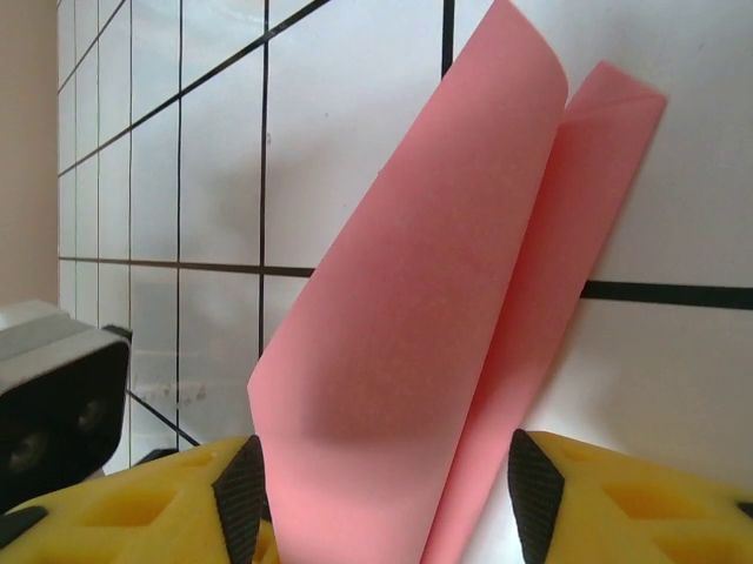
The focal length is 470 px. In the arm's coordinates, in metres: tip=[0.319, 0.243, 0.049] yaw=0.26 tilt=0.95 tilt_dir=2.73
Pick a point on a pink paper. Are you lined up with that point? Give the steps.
Pink paper: pixel (613, 114)
Where the gripper would land if lowered straight down: (441, 442)
Offset right in the picture: about 0.034 m
Offset up in the picture: about 0.070 m
Picture right, in the arm's axes = (cos(yaw), sin(yaw)) = (cos(0.26), sin(0.26)) = (0.966, 0.257)
Picture up, in the arm's axes = (-sin(yaw), cos(yaw)) = (-0.257, 0.966)
Move = offset right * picture right + offset up * picture up = 0.034 * (0.966, 0.257) + 0.070 * (-0.257, 0.966) = (0.015, 0.076) m
Target = tip + move = (0.319, 0.243) + (0.015, 0.076) = (0.334, 0.319) m
Distance to move = sqrt(0.015^2 + 0.076^2) = 0.077 m
Lined up (within 0.02 m)? 0.077 >= 0.02, so no
